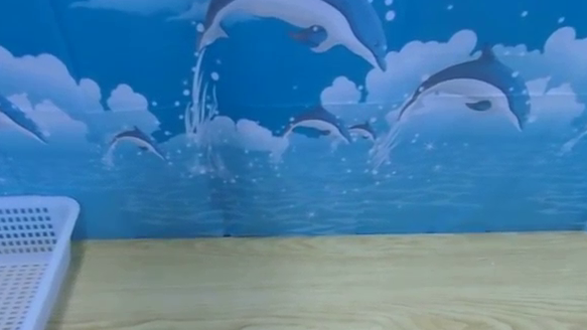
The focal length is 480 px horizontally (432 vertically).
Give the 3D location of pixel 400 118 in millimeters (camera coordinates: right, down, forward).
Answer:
(125, -59, 591)

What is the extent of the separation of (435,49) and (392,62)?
46mm

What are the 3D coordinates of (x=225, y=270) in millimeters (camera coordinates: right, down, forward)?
(-98, 167, 664)

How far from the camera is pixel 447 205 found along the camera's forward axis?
2.353 feet

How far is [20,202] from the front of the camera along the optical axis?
2.111 ft

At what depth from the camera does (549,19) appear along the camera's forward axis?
0.527 meters

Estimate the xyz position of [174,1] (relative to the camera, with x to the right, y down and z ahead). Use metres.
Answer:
(-0.117, -0.174, 0.491)

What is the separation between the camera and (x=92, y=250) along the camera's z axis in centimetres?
69.9

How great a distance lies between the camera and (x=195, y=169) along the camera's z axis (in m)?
0.633

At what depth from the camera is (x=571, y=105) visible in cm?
59.9

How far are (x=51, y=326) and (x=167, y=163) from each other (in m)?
0.277

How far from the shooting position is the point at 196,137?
60.3cm

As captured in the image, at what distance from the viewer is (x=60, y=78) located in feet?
1.720

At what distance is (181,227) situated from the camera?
0.714 metres
